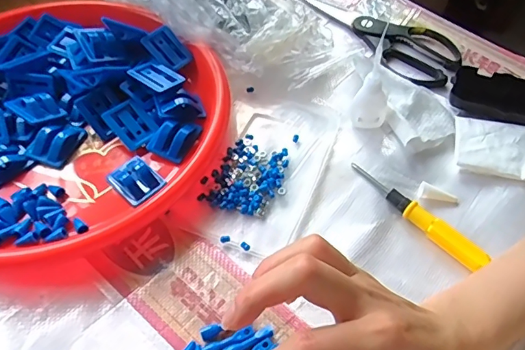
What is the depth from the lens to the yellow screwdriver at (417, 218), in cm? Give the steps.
Edge pixels: (351, 164), (484, 266)
Actual size across the view ~ 14.5 cm
Size in the image = sqrt((484 - 351)**2 + (266 - 164)**2) = 168 px
Focal length ~ 470 px
Depth = focal length * actual size / size in the image = 470 * 14.5 / 168 = 40.6 cm
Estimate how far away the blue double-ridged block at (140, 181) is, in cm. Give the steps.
Edge pixels: (120, 166), (151, 197)
Actual size across the view ~ 3.8 cm
Size in the image = sqrt((151 - 120)**2 + (197 - 166)**2) = 44 px
Depth = focal length * actual size / size in the image = 470 * 3.8 / 44 = 40.6 cm
